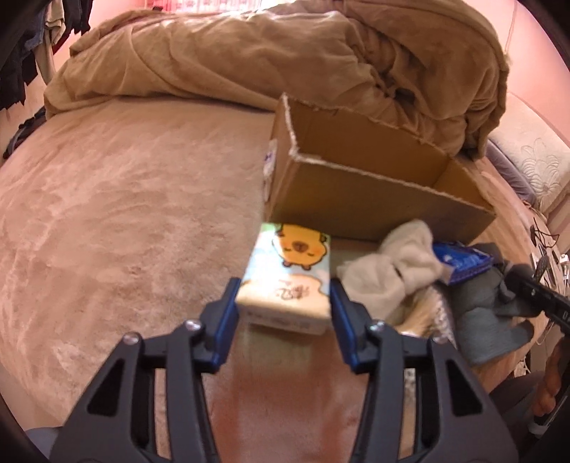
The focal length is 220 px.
The rumpled tan duvet at x=249, y=53 closer than 60 centimeters to the lens?
Answer: yes
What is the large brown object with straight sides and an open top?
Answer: It is an open cardboard box.
Any idea how far the rumpled tan duvet at x=249, y=53 is from the spot at x=200, y=283? No need to be exact.
Answer: approx. 33 centimeters
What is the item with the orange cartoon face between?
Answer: It is between the two black gripper fingers.
What's the depth to the spot at x=195, y=208? No need to be exact.
Answer: approx. 16 centimeters
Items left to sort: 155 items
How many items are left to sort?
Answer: There are 155 items left to sort.
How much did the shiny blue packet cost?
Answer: Can't tell from the photo.
